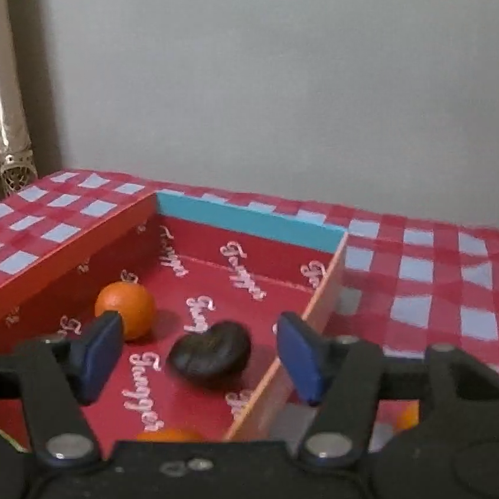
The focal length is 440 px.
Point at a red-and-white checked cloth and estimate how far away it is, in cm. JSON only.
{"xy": [420, 283], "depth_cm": 32.5}
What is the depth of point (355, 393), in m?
0.070
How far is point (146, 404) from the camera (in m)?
0.237
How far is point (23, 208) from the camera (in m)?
0.500
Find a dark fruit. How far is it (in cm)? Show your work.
Location: (207, 357)
Edges: (174, 369), (250, 340)
Size in pixels = sqrt((250 - 174)^2 + (369 - 340)^2) = 81 px
True size ≈ 4.6 cm
Distance from the camera = focal length * true size / size in pixels = 440 * 4.6 / 81 = 25.0 cm
